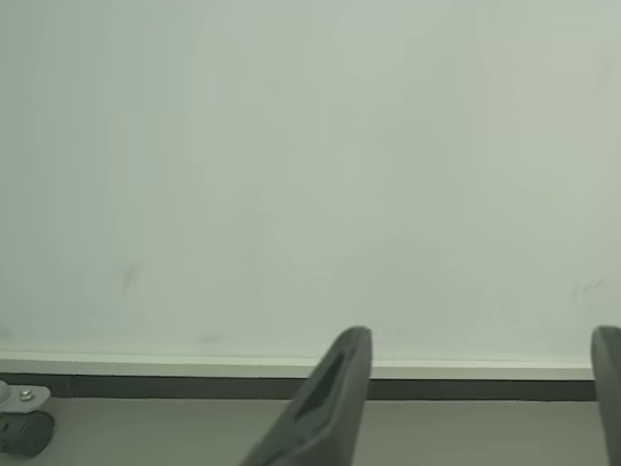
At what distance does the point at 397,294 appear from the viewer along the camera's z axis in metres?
0.694

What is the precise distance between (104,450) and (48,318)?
17.4 cm

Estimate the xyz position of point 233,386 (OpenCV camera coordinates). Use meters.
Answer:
(-0.101, 0.206, 0.776)

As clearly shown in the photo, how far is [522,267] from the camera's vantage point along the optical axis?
0.656m

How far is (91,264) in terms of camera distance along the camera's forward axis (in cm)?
72.9

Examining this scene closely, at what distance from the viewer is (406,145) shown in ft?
2.036

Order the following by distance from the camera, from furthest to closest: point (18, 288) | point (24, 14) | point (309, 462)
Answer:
point (18, 288) > point (24, 14) > point (309, 462)

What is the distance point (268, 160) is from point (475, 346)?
34.8 cm

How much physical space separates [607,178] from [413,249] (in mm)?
247

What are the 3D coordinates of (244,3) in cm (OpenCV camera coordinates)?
(-5.4, -21.4, 59.4)

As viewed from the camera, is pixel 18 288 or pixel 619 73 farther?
pixel 18 288

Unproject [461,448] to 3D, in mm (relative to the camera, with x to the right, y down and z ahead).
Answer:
(191, 281, 676)

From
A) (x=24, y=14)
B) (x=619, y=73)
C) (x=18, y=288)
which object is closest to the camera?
(x=619, y=73)

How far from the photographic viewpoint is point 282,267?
2.300ft

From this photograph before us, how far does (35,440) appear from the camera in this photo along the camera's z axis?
0.714 meters

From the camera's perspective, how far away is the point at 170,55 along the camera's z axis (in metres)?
0.623

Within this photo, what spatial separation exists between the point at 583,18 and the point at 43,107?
21.69 inches

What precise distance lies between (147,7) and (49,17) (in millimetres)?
92

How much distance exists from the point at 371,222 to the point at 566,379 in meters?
0.359

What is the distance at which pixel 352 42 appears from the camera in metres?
0.590

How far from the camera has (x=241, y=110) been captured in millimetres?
634

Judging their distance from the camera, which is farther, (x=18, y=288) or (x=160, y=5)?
(x=18, y=288)

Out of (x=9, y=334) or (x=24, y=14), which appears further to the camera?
(x=9, y=334)
